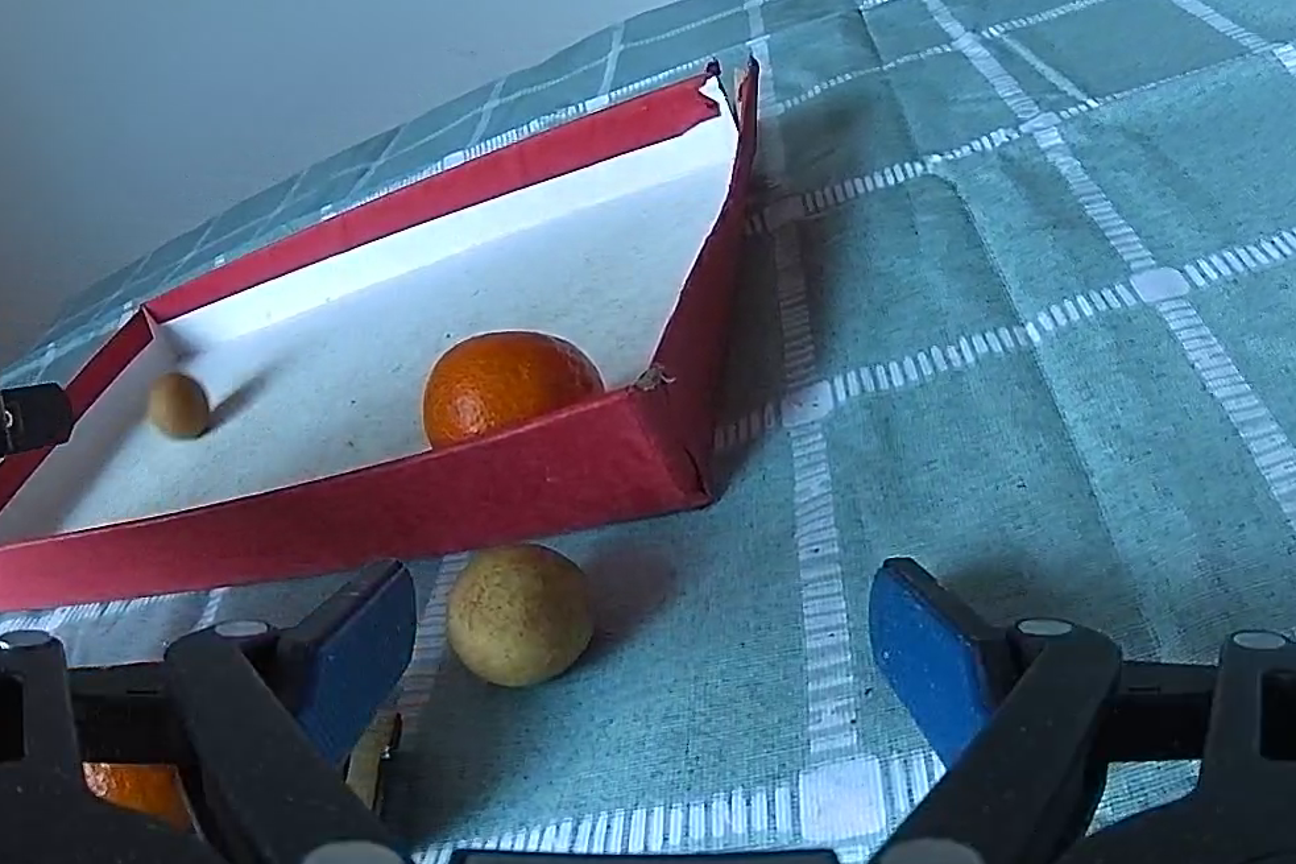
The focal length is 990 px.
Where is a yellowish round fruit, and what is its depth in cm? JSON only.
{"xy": [518, 602], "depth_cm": 17.9}
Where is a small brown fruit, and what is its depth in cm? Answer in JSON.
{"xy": [181, 410], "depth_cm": 36.3}
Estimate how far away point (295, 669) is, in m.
0.10
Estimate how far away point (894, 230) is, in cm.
27.5
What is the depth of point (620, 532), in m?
0.22
